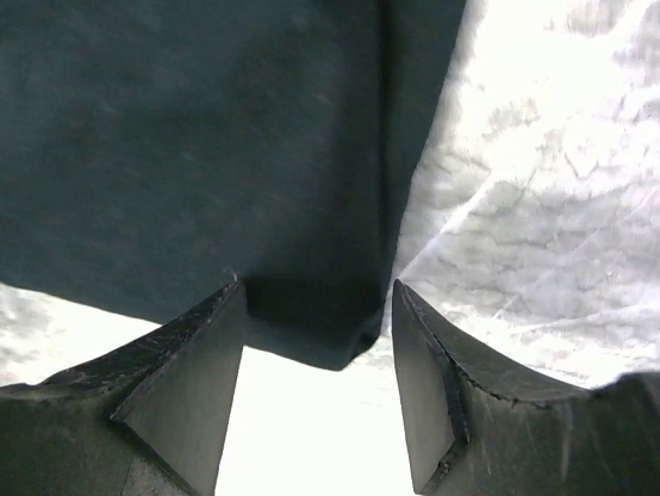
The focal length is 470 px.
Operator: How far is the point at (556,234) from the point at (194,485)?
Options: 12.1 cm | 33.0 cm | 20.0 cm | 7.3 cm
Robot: 12.1 cm
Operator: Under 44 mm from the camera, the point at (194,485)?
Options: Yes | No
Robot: No
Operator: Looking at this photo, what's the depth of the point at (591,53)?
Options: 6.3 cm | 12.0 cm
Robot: 12.0 cm
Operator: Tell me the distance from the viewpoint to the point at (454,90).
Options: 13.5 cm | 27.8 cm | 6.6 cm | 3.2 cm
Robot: 13.5 cm
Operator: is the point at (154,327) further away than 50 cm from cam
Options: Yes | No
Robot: No
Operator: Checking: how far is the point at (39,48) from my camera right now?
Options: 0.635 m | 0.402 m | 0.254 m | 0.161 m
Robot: 0.161 m
